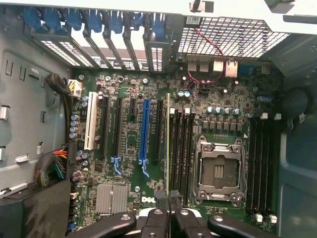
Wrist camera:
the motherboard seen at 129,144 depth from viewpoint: 299 mm
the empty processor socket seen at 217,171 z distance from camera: 293 mm
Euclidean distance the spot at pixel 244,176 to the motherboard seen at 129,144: 182 mm
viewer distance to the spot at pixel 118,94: 303 mm
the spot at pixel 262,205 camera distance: 289 mm
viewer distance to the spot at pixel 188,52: 265 mm
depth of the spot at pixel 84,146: 285 mm
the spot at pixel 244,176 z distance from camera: 292 mm
